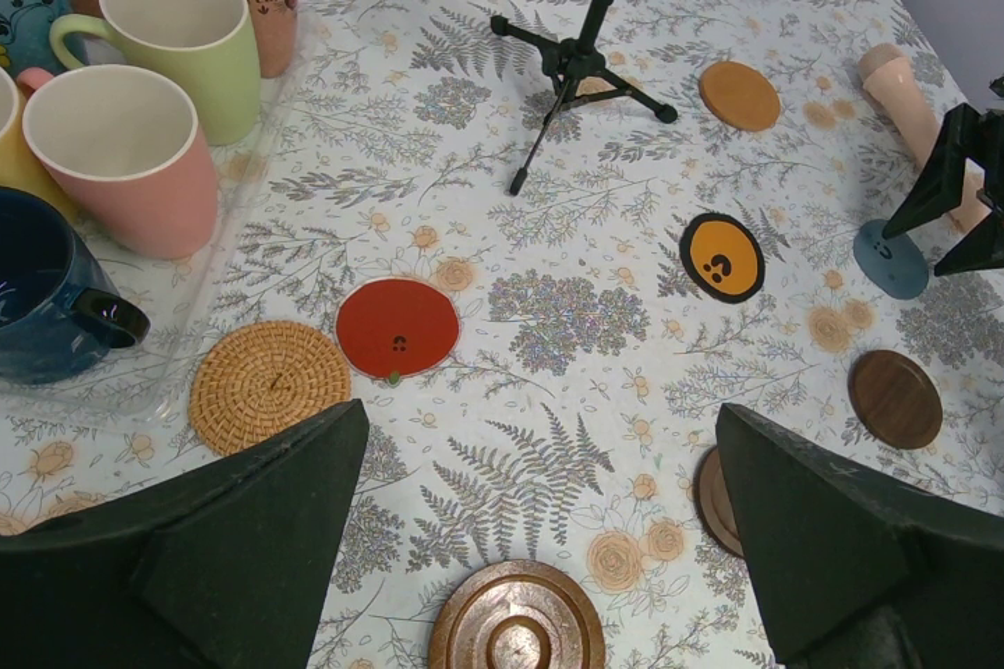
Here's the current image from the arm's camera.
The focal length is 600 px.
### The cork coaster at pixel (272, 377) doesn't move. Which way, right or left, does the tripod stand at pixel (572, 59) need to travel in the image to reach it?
left

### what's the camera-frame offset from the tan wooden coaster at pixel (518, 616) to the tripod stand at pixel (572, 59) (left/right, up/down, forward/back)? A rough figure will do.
right by 4 centimeters; up by 40 centimeters; forward by 12 centimeters

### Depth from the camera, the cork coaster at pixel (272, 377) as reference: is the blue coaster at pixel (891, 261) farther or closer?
farther

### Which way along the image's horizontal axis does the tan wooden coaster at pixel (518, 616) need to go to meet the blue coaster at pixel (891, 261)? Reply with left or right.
right

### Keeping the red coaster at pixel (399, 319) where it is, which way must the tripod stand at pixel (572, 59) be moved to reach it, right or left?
left

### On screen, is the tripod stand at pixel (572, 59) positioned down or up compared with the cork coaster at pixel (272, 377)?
up

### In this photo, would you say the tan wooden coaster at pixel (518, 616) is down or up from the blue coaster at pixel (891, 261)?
down

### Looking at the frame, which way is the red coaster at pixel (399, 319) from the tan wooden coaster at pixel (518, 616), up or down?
up

